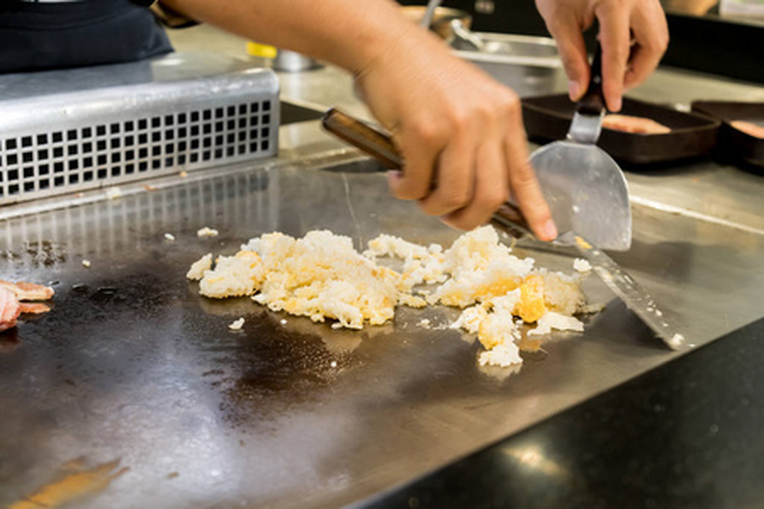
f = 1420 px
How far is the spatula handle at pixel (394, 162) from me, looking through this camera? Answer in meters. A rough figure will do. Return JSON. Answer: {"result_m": 1.11}
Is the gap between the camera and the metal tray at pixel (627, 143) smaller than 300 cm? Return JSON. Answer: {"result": true}
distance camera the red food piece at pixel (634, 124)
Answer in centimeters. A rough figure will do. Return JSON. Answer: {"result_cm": 162}
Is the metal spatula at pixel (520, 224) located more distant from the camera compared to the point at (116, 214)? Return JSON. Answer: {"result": false}
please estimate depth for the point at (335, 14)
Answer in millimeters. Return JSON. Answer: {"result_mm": 1038}
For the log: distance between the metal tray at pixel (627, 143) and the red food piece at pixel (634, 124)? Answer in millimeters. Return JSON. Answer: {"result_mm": 56}
